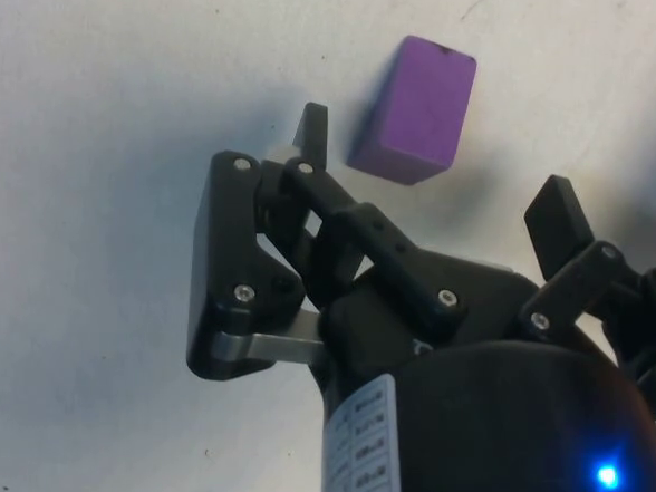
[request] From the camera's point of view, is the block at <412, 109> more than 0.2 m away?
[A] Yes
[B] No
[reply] [A] Yes
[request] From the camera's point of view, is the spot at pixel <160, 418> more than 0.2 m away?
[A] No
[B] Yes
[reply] [B] Yes
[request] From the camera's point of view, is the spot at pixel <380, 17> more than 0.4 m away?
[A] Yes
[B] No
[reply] [B] No
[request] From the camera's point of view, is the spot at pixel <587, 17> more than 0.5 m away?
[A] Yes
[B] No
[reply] [B] No
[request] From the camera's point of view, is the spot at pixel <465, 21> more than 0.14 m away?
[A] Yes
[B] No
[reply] [A] Yes
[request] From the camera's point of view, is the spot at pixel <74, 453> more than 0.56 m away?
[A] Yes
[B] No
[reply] [B] No
